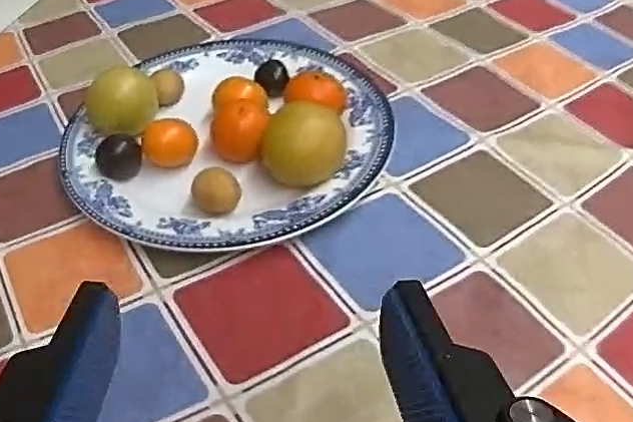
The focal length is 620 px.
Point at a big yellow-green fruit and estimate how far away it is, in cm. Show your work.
Position in the image: (303, 141)
Opposite edges: (262, 136), (346, 153)
Apparent size = sqrt((346 - 262)^2 + (153 - 136)^2) = 86 px
True size: about 4.8 cm
Distance from the camera = focal length * true size / apparent size = 620 * 4.8 / 86 = 34.6 cm
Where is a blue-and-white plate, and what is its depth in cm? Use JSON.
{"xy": [148, 209], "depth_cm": 35.4}
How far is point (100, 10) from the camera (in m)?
0.596
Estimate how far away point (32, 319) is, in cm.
30.3
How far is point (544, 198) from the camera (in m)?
0.342
